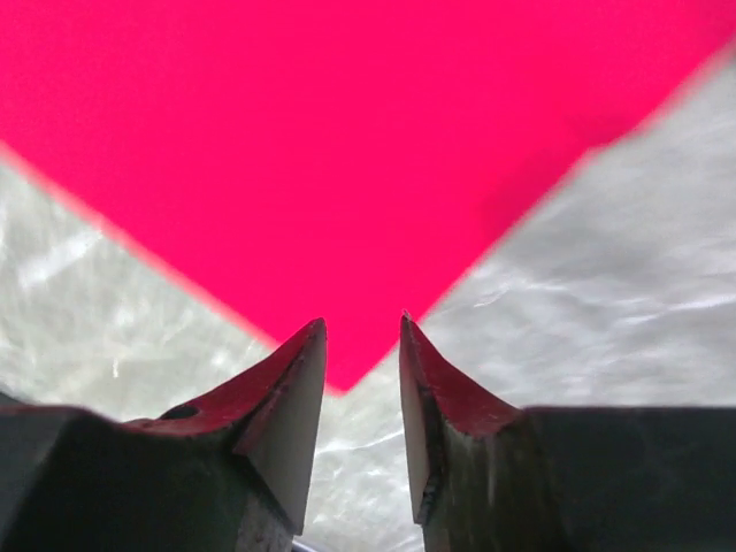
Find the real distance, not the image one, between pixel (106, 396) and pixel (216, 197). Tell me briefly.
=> approx 7.4 inches
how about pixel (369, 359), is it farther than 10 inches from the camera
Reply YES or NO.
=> YES.
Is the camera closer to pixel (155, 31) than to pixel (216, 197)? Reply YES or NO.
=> YES.
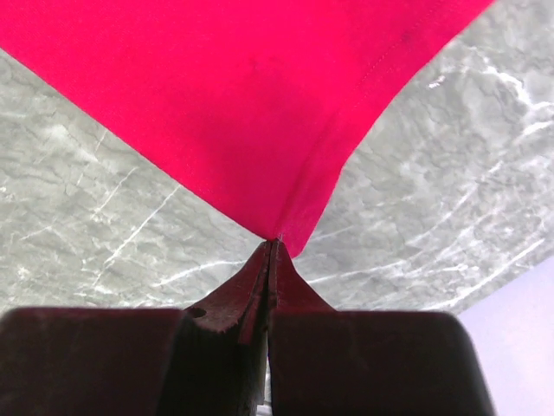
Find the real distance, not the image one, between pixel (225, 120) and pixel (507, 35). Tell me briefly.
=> approx 5.9 inches
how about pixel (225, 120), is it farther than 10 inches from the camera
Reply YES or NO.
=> NO.
